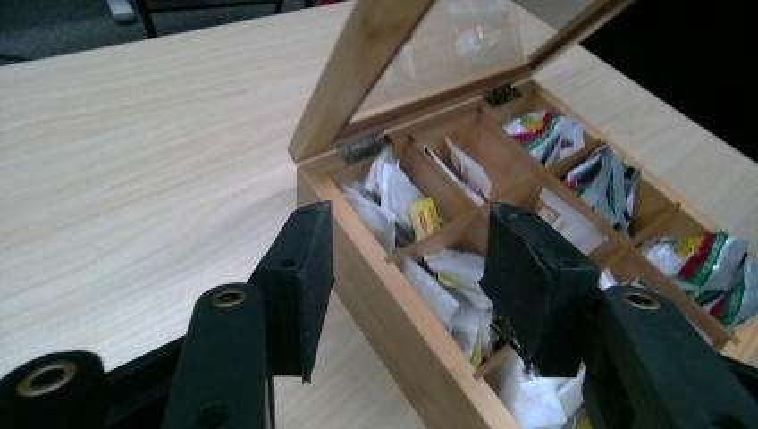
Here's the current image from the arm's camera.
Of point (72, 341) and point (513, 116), point (72, 341) is lower.
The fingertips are 158 mm off the table.
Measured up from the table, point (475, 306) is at 62 mm.
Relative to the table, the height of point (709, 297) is 71 mm.
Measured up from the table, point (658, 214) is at 61 mm.
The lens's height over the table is 251 mm.
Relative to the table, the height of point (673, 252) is 62 mm.
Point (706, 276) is 73 mm above the table.
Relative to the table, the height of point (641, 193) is 64 mm.
